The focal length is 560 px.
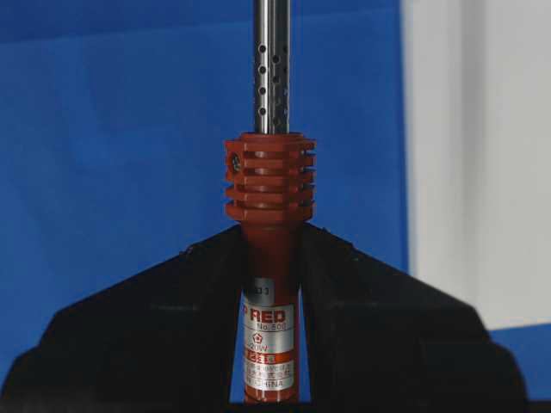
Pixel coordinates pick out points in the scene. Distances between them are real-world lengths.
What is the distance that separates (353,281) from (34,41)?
262mm

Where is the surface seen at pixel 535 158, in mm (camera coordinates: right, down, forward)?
(155, -33, 328)

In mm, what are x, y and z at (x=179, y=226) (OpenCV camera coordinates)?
(-54, 7, 328)

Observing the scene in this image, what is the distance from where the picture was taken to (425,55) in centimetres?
30.6

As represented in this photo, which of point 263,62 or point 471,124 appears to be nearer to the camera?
point 263,62

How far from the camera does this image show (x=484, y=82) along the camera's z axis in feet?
1.024

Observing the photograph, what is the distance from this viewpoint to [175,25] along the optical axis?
0.293 metres

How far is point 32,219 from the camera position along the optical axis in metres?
0.323

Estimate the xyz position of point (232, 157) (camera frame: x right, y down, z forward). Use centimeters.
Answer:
(-1.1, -1.6, 15.4)

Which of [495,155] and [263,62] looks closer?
[263,62]

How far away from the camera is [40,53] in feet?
0.966

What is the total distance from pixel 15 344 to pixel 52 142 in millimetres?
132

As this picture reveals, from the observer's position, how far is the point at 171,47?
0.296m

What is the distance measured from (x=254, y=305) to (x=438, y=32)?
0.709 feet

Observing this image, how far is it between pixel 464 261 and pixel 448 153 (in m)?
0.071

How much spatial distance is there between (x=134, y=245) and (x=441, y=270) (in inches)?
7.42

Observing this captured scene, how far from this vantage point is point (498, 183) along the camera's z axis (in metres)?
0.332

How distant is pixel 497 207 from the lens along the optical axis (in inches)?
13.29

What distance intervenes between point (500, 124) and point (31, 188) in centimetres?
27.0

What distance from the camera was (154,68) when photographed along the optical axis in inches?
11.78

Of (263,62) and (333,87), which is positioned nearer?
(263,62)
